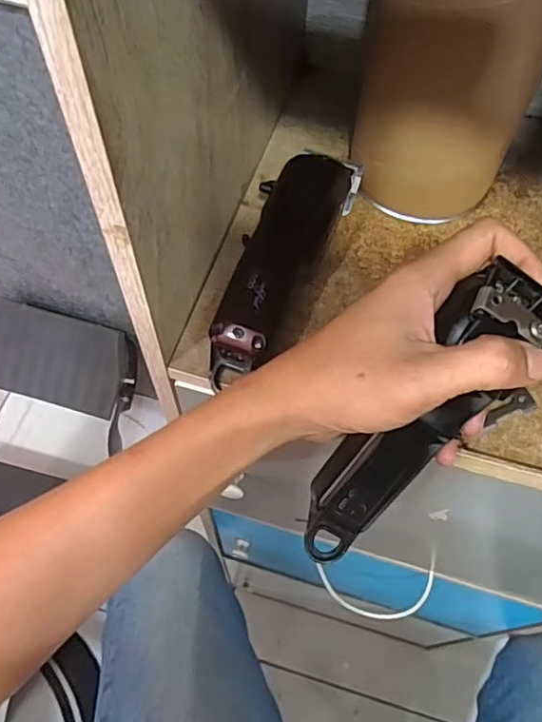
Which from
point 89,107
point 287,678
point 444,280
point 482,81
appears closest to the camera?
point 89,107

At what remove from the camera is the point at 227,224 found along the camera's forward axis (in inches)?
14.98

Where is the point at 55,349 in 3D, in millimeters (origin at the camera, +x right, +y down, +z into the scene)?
(-363, -20, 994)

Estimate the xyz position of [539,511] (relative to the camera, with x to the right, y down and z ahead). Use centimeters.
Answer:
(34.0, 19.0, 73.3)

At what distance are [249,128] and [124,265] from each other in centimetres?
16.3

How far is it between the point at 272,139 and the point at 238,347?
0.193m

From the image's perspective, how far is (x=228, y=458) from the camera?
0.286 meters

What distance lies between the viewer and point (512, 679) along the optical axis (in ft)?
2.095

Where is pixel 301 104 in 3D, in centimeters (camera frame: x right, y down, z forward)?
(2.4, -20.2, 45.3)

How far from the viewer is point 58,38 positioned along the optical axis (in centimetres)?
16.4

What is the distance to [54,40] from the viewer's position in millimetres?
165

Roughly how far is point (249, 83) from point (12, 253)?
69.4 cm

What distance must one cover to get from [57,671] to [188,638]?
0.540m

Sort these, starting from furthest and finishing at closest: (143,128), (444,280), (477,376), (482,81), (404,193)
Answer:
(404,193) > (482,81) > (444,280) > (477,376) > (143,128)

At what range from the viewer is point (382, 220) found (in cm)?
40.0

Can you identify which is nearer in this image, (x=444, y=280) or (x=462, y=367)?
(x=462, y=367)

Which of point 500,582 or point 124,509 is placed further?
point 500,582

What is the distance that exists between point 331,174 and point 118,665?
0.505 metres

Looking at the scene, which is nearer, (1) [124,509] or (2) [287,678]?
(1) [124,509]

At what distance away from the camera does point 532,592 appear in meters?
0.716

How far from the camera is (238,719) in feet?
1.776

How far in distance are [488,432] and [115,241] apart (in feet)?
0.733

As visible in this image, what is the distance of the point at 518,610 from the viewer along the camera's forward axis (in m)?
0.720
